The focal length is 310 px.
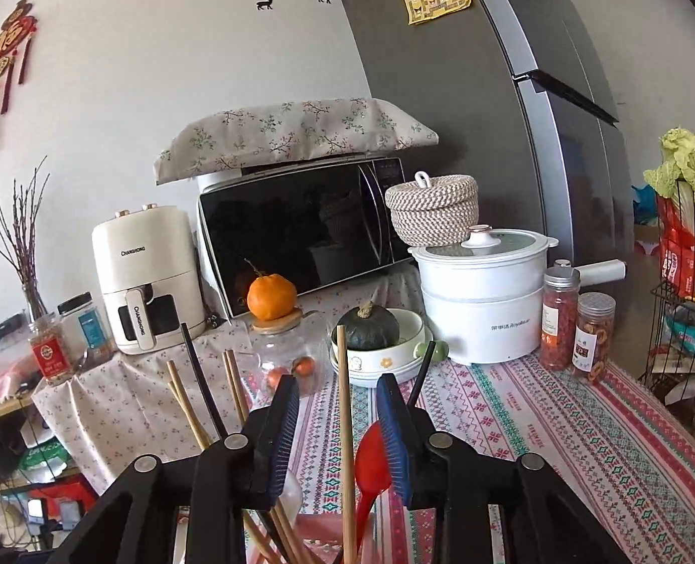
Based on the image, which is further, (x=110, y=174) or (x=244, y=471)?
(x=110, y=174)

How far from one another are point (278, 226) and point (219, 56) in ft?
2.232

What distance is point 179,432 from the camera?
1.791ft

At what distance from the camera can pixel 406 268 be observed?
76.3 cm

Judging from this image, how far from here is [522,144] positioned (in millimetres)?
546

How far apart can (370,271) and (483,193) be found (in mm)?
347

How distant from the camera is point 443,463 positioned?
0.065m

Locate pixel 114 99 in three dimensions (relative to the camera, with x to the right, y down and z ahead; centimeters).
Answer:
(-67.9, -56.5, 59.9)

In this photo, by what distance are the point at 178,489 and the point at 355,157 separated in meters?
0.661

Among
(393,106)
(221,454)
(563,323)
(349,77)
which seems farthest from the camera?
(349,77)

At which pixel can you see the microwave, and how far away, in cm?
[297,233], 59.4 cm

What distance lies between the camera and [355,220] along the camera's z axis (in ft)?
2.139

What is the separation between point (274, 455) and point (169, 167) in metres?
0.491

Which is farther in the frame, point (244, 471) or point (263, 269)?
point (263, 269)

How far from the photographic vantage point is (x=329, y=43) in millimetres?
851

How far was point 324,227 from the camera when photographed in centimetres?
62.1

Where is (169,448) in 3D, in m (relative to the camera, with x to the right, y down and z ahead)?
(-0.394, 0.362, 0.526)

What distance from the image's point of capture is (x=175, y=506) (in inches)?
2.17
